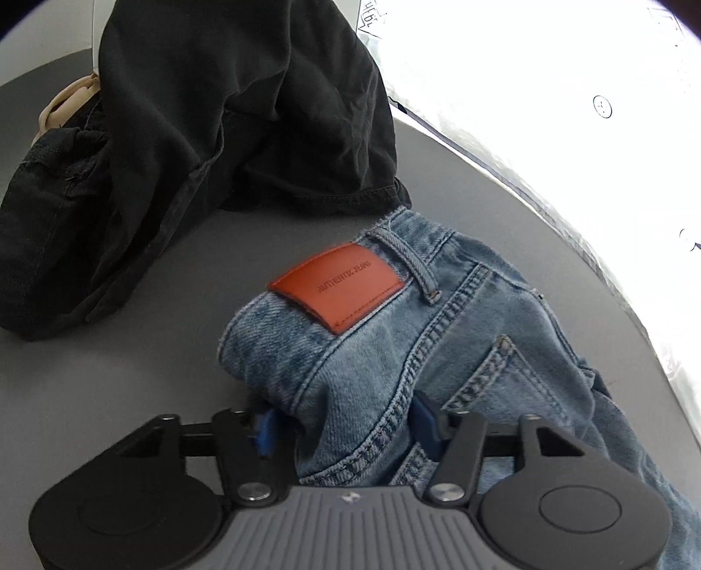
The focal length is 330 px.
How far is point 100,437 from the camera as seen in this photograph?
0.424 feet

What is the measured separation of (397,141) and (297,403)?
38.9 centimetres

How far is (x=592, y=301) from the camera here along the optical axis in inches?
12.50

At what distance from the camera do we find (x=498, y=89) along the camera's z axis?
0.33 m

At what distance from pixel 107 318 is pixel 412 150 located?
1.294 ft

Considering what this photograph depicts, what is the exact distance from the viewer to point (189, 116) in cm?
12.1

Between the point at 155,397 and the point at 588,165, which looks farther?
the point at 588,165

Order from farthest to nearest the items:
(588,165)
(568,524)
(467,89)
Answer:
(467,89) > (588,165) > (568,524)

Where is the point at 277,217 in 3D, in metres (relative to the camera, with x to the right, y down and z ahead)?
(-0.055, -0.077, 0.246)

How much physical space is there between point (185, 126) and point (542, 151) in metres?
0.43

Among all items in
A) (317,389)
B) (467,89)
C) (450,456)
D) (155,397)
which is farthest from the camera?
(467,89)

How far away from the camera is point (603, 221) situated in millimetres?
320

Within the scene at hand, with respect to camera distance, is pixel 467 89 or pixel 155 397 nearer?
pixel 155 397

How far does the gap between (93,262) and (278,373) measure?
0.472 feet

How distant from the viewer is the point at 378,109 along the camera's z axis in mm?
232

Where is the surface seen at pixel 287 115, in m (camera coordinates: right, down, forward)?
(-0.039, -0.135, 0.187)

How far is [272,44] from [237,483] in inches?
7.77

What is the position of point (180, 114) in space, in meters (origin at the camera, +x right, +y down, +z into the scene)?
(-0.078, -0.095, 0.117)

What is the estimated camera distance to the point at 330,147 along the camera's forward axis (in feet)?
0.71

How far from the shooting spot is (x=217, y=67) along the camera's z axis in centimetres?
11.1

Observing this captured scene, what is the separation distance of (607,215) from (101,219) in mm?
524

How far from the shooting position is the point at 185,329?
0.583 ft

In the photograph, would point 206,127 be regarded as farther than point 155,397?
No
